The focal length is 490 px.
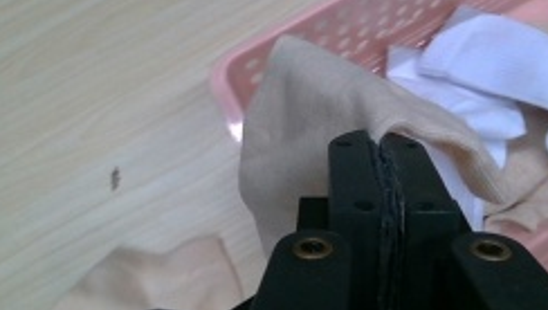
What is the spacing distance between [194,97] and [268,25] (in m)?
0.08

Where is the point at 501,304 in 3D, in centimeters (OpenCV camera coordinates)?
(2.9, 1.9, 5.9)

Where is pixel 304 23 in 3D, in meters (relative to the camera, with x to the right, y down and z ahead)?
(0.018, -0.073, 0.270)

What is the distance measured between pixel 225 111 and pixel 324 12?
8.0 centimetres

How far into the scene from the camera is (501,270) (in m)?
0.07

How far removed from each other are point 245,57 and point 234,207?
0.354 ft

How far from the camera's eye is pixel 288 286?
0.215ft

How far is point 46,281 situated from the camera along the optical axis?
33.4 cm

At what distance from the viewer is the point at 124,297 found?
12.70 inches

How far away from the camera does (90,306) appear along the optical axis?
12.75 inches

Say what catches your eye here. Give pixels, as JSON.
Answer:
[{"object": "beige stocking", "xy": [326, 104]}]

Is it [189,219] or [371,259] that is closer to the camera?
[371,259]

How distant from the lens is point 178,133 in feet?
1.16

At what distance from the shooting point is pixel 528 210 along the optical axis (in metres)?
0.28

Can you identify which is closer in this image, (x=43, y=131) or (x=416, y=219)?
(x=416, y=219)

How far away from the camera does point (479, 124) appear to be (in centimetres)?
27.9

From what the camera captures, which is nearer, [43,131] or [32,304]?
[32,304]

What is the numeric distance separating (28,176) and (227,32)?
17.3 centimetres
